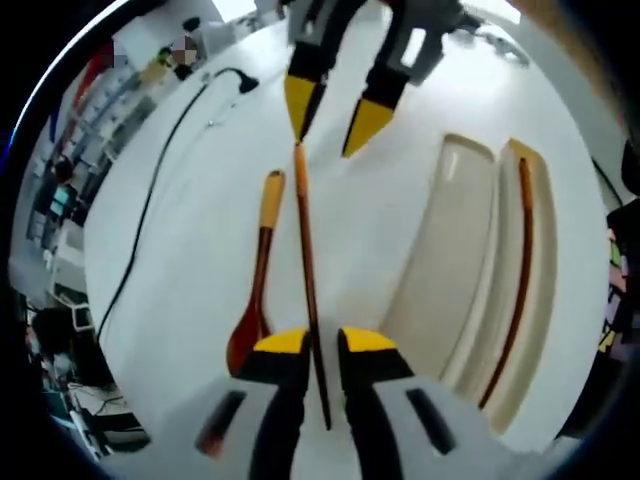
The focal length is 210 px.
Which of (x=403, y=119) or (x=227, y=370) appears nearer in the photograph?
(x=227, y=370)

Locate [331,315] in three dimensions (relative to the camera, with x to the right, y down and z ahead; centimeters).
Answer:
(0.3, 4.9, 12.6)

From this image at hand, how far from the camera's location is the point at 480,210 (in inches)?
5.00

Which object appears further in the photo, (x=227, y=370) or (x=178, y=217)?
(x=178, y=217)

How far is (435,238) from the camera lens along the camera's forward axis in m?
0.129

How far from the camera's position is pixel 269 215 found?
0.507ft

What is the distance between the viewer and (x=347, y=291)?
0.130 meters

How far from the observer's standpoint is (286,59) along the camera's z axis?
29.3 centimetres

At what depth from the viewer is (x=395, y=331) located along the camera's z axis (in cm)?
11.4

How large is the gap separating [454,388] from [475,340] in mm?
35

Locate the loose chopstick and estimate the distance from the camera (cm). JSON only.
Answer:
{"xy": [307, 290], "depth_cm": 13.4}

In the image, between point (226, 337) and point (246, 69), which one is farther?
point (246, 69)

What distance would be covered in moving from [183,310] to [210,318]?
0.037m

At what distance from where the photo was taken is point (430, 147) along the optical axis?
0.508ft

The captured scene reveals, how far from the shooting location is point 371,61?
232 millimetres

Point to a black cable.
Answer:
(148, 202)

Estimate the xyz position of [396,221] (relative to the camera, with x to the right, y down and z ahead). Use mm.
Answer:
(48, -11, 139)

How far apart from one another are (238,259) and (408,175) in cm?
14.8

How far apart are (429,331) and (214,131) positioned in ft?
1.073
